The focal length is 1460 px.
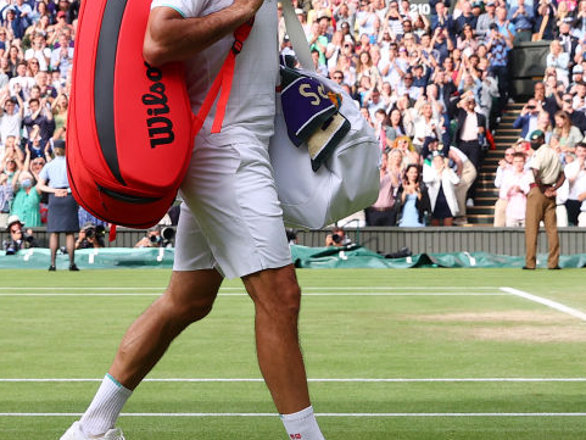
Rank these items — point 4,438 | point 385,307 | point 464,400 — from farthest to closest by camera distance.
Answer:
point 385,307 → point 464,400 → point 4,438

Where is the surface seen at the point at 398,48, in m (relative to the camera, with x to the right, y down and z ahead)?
(1.91, -3.09, 26.12)

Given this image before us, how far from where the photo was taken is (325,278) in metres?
18.5

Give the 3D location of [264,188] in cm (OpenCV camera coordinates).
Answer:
(-10, -11, 503)

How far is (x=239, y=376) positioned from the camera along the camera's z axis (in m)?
8.53

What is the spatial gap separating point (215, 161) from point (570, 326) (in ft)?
22.9

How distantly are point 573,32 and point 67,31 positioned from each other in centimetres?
967

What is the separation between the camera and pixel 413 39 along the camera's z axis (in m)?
26.5

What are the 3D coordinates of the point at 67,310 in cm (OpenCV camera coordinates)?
(-212, 85, 1372)

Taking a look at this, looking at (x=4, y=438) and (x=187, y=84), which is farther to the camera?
(x=4, y=438)

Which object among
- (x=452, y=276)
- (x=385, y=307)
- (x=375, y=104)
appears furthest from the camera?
(x=375, y=104)

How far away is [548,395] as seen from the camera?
7534 mm

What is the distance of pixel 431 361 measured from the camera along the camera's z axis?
9.25m

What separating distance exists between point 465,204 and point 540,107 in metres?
2.16

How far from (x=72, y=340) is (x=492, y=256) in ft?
38.3

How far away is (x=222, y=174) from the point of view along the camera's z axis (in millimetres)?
5017

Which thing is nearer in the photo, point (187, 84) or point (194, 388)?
point (187, 84)

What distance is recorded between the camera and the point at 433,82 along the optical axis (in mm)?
25043

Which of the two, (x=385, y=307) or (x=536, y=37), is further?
(x=536, y=37)

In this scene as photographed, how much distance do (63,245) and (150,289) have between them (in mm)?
7135

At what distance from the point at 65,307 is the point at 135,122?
938 centimetres

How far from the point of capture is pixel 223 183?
501 cm

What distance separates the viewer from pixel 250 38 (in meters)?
5.10
